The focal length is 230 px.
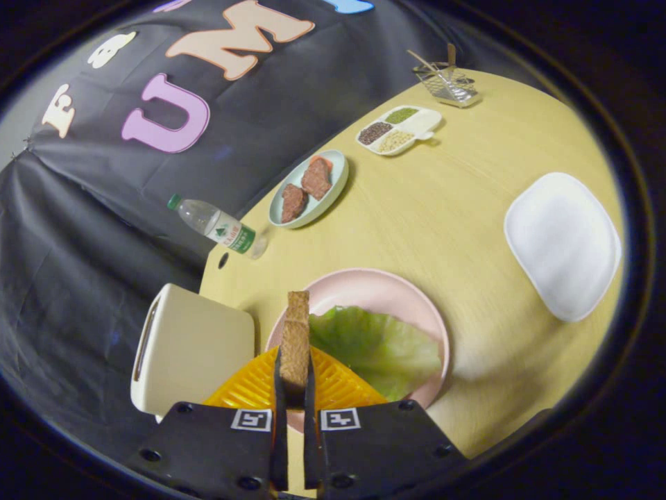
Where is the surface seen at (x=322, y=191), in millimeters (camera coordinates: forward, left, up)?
(411, 18, 125)

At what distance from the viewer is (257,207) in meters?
0.694

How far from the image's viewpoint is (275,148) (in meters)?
0.668

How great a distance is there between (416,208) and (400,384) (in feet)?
0.752

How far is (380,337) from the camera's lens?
0.618ft

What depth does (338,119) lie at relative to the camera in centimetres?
62.4

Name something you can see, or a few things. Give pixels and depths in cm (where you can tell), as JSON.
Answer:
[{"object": "round pale pink plate", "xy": [403, 292], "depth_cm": 21.2}, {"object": "small wire basket", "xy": [445, 82]}, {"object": "empty white rounded tray", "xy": [562, 244]}, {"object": "clear plastic water bottle", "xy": [216, 226]}, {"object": "cream-coloured boxy toaster", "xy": [192, 354], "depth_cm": 21.2}, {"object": "round light yellow wooden table", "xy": [438, 223], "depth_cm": 24.4}]

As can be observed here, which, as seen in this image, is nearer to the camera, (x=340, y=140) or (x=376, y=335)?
(x=376, y=335)

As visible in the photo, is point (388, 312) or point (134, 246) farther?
point (134, 246)

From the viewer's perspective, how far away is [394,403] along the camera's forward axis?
0.067m

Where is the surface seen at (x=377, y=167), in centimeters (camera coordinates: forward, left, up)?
(38.1, -8.5, 17.0)

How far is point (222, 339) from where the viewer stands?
265 mm

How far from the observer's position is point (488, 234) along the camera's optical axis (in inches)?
7.68

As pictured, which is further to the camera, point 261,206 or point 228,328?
point 261,206

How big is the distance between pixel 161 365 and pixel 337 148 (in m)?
0.619

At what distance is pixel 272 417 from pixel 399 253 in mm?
233

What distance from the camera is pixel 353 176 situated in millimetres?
417

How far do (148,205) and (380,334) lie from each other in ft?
3.113
